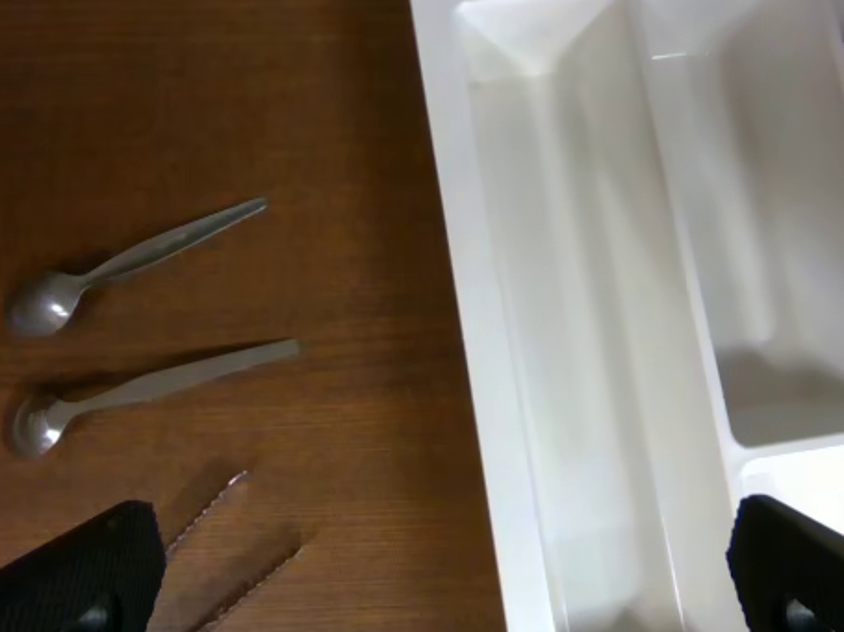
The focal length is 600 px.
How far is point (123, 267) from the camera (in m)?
0.28
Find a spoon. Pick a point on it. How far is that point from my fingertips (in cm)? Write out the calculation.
Where the fingertips would meet: pixel (445, 531), depth ≈ 9.5 cm
Spoon: pixel (43, 304), depth ≈ 26.9 cm
Ahead = object depth - fingertip depth = 26.9 - 9.5 = 17.4 cm
Right of the fingertips ≈ -18.3 cm
Down from the fingertips ≈ -4.0 cm
Straight-line distance = √(ahead² + right² + down²) = √(17.4² + (-18.3)² + (-4.0)²) = 25.6 cm
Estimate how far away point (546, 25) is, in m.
0.28
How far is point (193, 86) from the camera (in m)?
0.29
